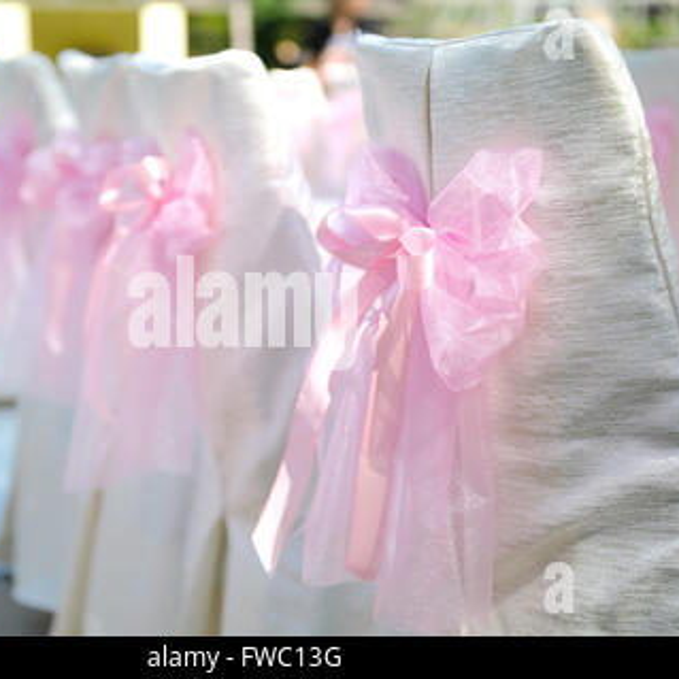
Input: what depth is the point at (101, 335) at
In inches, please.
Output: 91.3in
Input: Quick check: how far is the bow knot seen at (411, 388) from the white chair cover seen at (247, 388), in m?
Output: 0.407m
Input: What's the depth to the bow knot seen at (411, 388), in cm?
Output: 179.3cm
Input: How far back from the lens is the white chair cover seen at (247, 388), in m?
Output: 2.154m
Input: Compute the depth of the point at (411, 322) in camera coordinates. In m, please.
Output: 1.782m
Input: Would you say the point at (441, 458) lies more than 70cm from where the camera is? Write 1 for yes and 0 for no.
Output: 1
